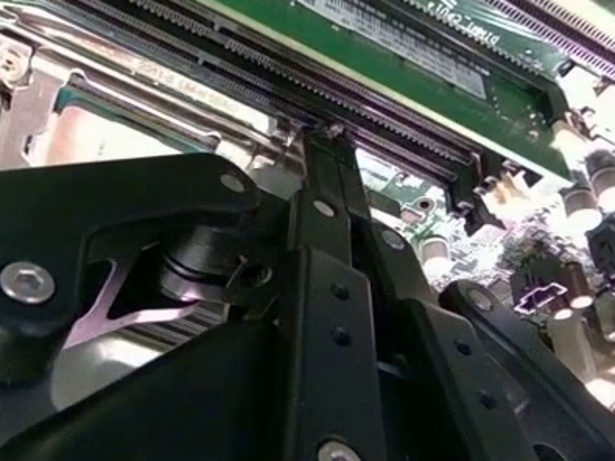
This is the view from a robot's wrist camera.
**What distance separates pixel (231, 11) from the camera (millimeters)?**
99

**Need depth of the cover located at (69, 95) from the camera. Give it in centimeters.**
14.8

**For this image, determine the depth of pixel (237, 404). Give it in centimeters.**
7.4

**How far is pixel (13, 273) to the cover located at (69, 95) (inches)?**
3.5

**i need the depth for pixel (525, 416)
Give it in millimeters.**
105

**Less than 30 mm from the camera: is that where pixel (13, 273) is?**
No

